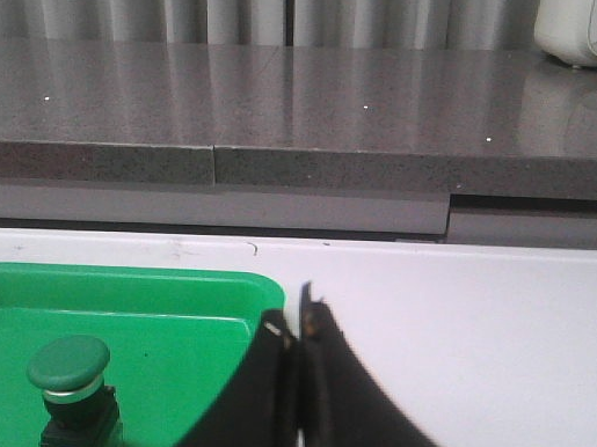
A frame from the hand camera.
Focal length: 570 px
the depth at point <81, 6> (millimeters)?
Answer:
That's 1111mm.
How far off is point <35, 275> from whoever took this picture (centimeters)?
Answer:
Depth: 44.3cm.
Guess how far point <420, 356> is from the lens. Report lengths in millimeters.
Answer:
Its depth is about 411mm.
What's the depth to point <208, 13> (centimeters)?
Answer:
Depth: 108.9cm.
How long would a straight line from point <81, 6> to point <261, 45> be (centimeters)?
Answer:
I'd say 37.1cm.
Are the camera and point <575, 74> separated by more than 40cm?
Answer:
Yep
